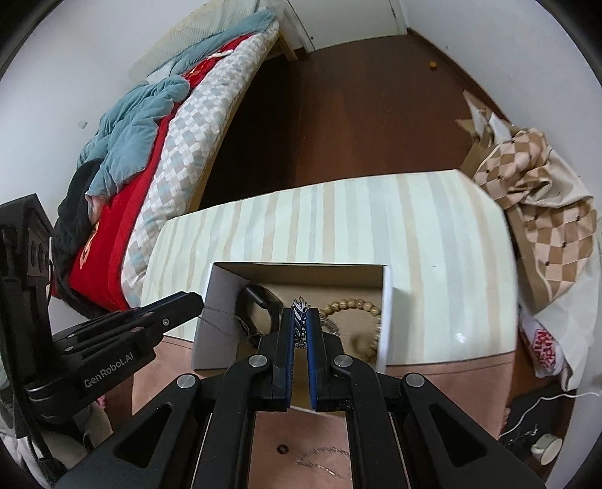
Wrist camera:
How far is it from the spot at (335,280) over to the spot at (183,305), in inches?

5.5 in

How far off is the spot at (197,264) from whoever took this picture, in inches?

13.6 in

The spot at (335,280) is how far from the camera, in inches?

8.7 in

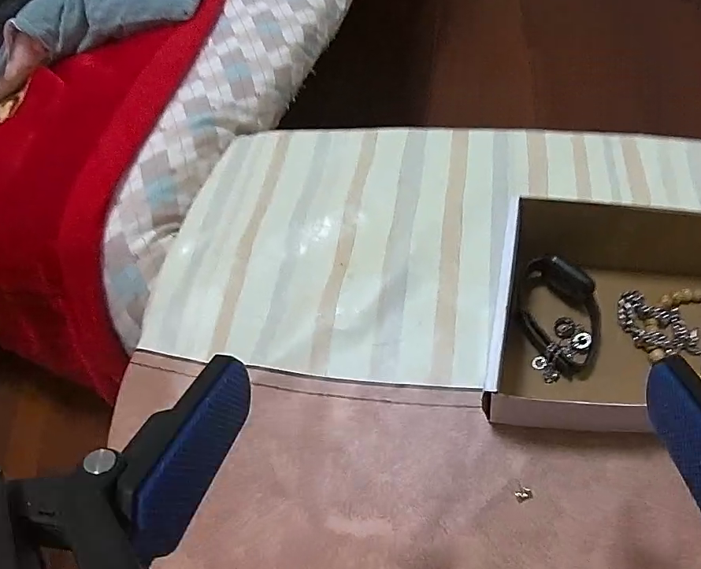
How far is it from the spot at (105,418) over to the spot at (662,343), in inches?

35.7 in

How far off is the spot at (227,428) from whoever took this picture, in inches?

4.2 in

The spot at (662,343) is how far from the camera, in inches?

10.2 in

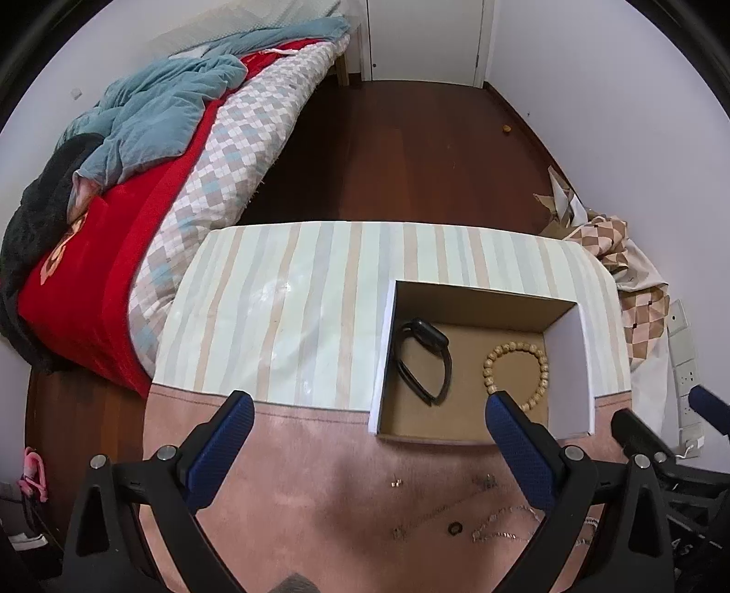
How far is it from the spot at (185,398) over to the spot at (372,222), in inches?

12.0 in

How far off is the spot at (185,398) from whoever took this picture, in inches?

9.8 in

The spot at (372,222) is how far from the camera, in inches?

13.7 in

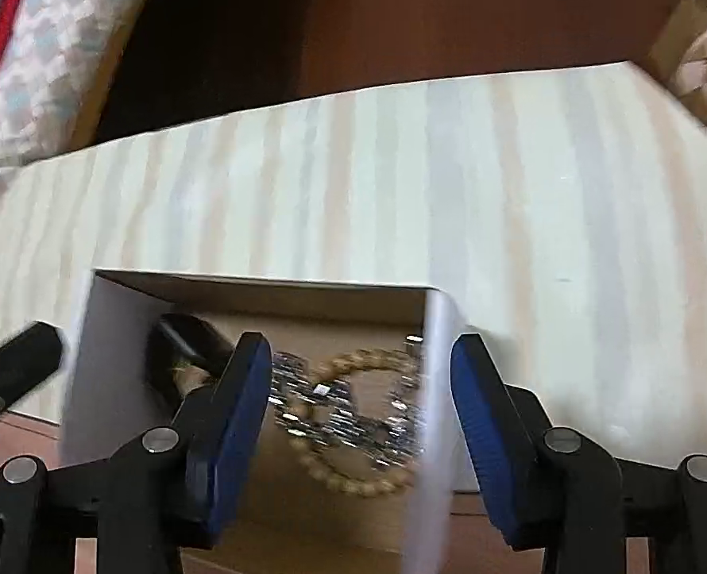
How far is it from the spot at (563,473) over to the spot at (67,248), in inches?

14.9 in

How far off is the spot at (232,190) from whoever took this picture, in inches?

11.6 in

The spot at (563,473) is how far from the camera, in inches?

2.9 in

